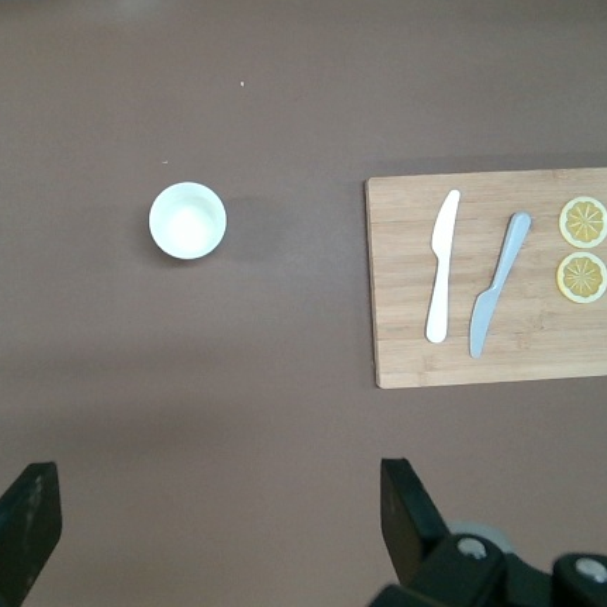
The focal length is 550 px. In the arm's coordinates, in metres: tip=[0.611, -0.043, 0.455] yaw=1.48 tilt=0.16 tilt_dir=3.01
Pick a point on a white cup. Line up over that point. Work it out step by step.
White cup: pixel (188, 216)
Spot straight below the gripper: (240, 341)
Gap right in the image ≈ -0.051 m
Gap up in the image ≈ 0.135 m
Image right, in the arm's axes = (cos(yaw), sin(yaw)) = (cos(1.48), sin(1.48)) = (0.091, 0.996)
Image up, in the arm's axes = (-sin(yaw), cos(yaw)) = (-0.996, 0.091)
Move = gap right · image right + gap up · image up = -0.051 · (0.091, 0.996) + 0.135 · (-0.996, 0.091) = (-0.139, -0.039) m
Goal = tip + move = (0.611, -0.043) + (-0.139, -0.039) = (0.472, -0.082) m
Length of the move = √((-0.139)² + (-0.039)²) = 0.144 m
Lined up before the move (within 0.02 m)? 0.144 ≥ 0.02, so no
